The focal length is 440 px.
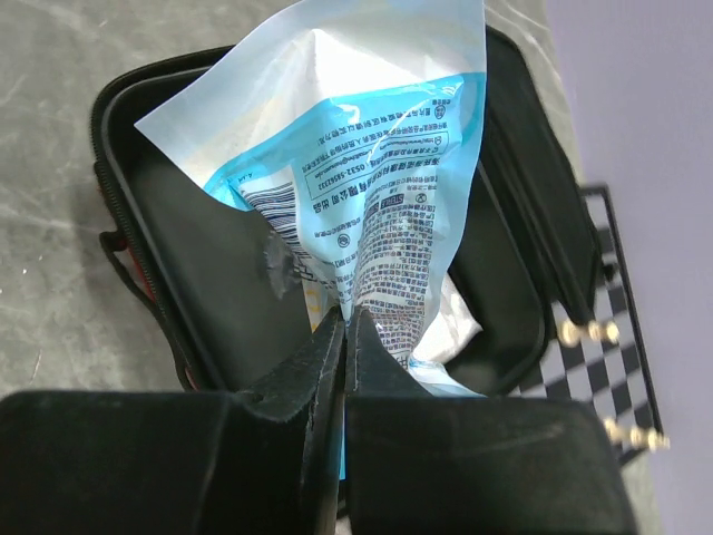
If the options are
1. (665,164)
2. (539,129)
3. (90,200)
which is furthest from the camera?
(665,164)

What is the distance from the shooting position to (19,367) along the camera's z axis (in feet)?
0.788

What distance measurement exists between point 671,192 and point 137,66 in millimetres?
534

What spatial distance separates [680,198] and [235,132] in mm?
522

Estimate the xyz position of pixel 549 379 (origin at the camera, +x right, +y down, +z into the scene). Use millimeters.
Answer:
(183, 113, 432)

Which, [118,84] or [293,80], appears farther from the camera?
[118,84]

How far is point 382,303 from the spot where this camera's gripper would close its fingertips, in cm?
1.3

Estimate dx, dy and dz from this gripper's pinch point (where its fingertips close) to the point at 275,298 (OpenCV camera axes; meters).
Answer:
(-0.057, 0.005, 0.159)

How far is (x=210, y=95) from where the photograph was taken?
12.1cm

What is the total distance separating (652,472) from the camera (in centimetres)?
53.8

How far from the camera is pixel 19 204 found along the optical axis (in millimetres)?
251

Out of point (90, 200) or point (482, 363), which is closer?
point (90, 200)

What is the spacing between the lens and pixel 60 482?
0.030 meters

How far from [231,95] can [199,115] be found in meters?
0.011

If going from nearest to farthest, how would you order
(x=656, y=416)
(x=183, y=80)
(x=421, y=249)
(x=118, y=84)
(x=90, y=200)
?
1. (x=421, y=249)
2. (x=118, y=84)
3. (x=183, y=80)
4. (x=90, y=200)
5. (x=656, y=416)

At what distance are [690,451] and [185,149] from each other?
624mm

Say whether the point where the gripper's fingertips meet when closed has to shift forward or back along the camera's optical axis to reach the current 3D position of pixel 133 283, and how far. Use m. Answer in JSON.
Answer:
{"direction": "forward", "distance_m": 0.119}

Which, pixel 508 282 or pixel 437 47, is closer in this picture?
pixel 437 47

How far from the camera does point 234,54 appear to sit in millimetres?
117

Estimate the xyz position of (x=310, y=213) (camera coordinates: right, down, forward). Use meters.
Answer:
(-0.016, -0.015, 0.127)

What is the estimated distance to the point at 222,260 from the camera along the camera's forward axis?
0.296 m

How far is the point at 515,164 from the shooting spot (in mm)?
305

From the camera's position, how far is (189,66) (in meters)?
0.227

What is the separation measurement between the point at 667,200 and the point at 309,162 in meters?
0.511

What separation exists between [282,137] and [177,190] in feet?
0.641

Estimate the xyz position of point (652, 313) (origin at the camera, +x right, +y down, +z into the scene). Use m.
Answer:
(0.344, 0.058, 0.519)

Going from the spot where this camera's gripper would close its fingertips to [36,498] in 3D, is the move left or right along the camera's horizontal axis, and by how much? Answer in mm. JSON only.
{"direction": "left", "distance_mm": 17}
